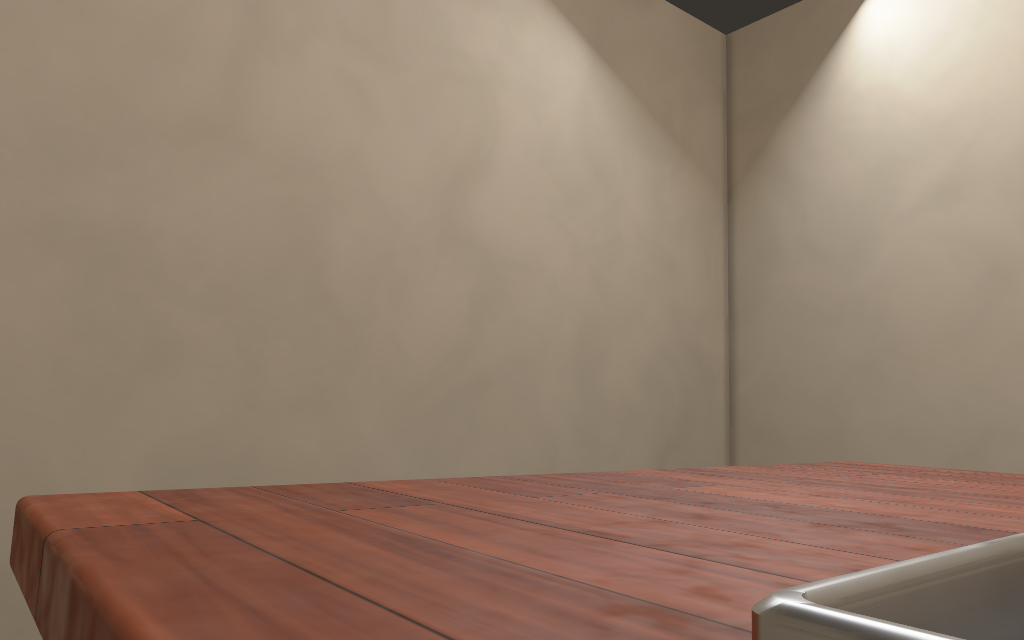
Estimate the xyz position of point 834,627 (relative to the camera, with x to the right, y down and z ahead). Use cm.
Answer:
(5.9, 5.6, 13.1)

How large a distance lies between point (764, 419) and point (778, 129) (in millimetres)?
1066

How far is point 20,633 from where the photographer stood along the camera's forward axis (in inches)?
51.90

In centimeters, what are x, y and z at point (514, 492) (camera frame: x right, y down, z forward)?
(0.2, 17.2, 71.9)

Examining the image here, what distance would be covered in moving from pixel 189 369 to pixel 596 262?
1.279 m

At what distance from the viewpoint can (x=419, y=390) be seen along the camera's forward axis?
6.177 ft

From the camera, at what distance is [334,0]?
71.63 inches

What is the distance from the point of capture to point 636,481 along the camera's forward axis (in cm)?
87.4

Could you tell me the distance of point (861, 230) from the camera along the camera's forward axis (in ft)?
7.828

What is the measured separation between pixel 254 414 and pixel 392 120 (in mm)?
830

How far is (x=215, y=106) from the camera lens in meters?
1.614

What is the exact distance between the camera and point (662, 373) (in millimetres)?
2491

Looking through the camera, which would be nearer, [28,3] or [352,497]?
[352,497]

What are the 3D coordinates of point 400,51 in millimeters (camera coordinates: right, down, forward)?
(-298, -717, 1930)

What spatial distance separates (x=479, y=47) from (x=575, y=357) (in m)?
0.964

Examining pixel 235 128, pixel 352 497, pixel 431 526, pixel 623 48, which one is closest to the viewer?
pixel 431 526

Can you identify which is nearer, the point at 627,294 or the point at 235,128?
the point at 235,128

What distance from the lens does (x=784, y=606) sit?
0.141 meters

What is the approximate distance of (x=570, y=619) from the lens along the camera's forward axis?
28.3cm

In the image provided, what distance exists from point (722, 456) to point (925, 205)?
1.083m

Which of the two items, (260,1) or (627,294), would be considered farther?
(627,294)

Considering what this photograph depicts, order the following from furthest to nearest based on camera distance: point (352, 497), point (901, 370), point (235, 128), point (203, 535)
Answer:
point (901, 370) → point (235, 128) → point (352, 497) → point (203, 535)

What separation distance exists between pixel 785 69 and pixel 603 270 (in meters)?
1.094
